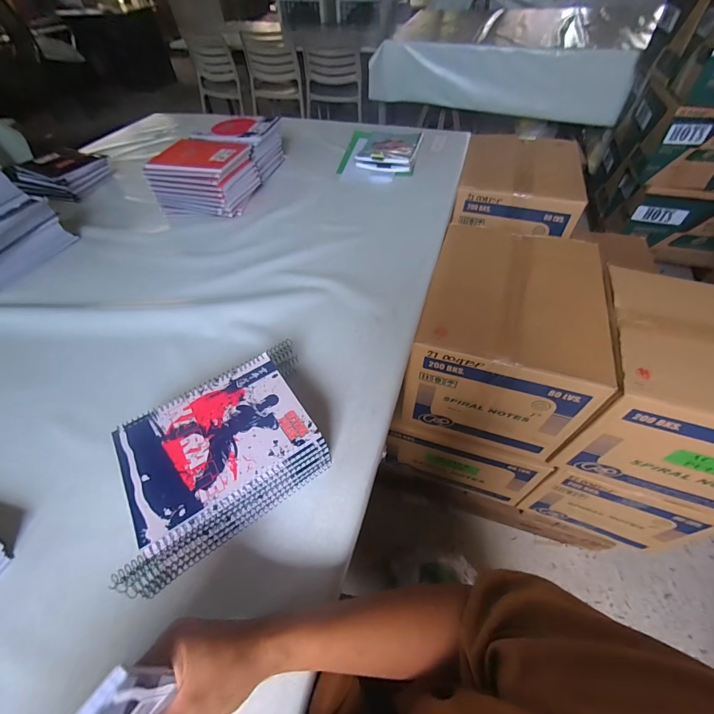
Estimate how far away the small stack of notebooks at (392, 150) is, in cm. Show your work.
Edge pixels: (355, 152), (416, 152)
Physical size ≈ 17.6 cm
Apparent size = 416 - 355 = 61 px
Focal length ≈ 340 px
Distance = focal length · physical size / apparent size = 340 · 17.6 / 61 = 98.1 cm
